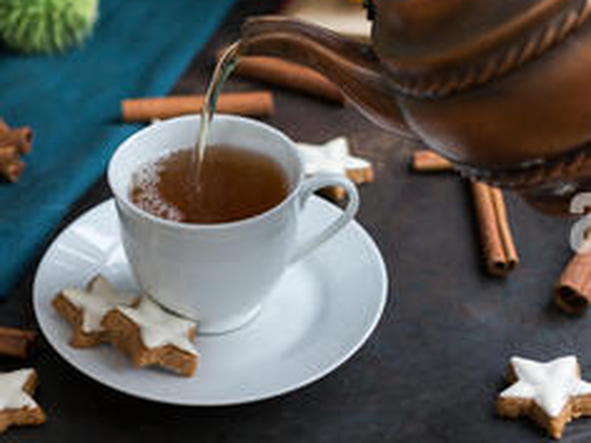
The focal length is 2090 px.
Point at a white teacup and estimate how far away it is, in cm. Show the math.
Position in the image: (219, 249)
Opposite edges: (123, 241), (356, 206)
Size in pixels = sqrt((356 - 123)^2 + (241 - 206)^2) = 236 px
Real size ≈ 9.9 cm
Distance from the camera = focal length * real size / size in pixels = 2090 * 9.9 / 236 = 87.7 cm
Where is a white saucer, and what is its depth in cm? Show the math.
Position in the image: (244, 354)
Opposite edges: (36, 314), (379, 316)
Size in pixels = sqrt((379 - 36)^2 + (316 - 314)^2) = 343 px
Real size ≈ 14.7 cm
Distance from the camera = focal length * real size / size in pixels = 2090 * 14.7 / 343 = 89.6 cm
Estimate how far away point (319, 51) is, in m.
0.841
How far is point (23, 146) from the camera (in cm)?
104.8
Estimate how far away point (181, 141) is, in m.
0.932
